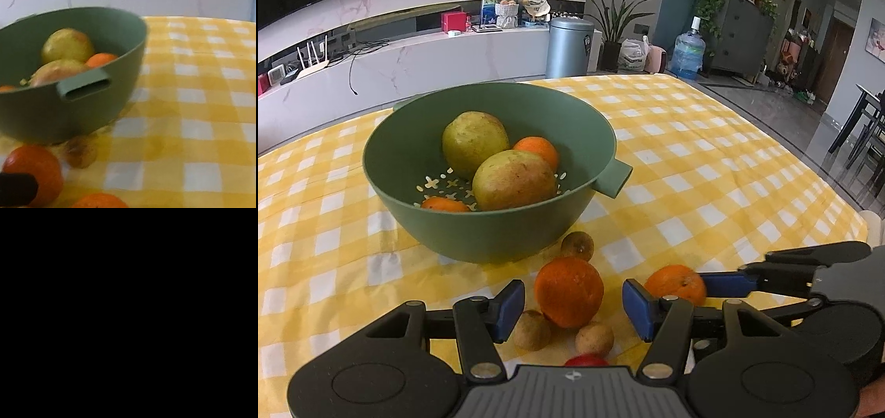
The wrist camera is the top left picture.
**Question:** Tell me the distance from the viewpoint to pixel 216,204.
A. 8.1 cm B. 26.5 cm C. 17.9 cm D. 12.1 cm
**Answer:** C

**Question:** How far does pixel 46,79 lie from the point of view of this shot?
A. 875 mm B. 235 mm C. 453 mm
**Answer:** B

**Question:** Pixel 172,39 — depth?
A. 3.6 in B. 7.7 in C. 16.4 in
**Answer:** C

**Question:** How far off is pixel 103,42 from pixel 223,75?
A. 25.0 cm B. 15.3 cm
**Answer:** B

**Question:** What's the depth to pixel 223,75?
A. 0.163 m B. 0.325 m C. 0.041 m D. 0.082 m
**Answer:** B

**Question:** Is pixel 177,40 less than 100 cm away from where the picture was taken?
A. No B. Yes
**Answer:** B

